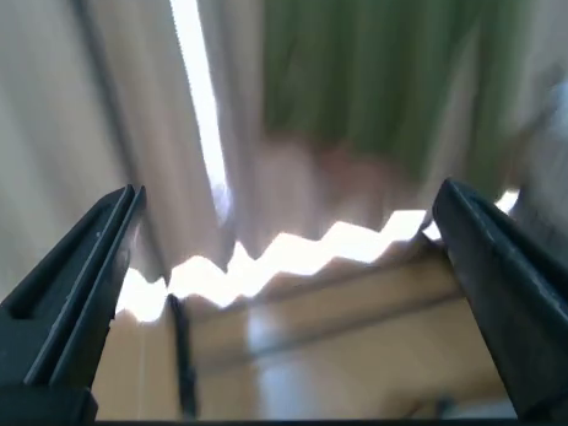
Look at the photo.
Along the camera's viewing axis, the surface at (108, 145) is 33 inches out.
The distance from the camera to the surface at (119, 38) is 31 inches.
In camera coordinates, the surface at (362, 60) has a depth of 28 inches.
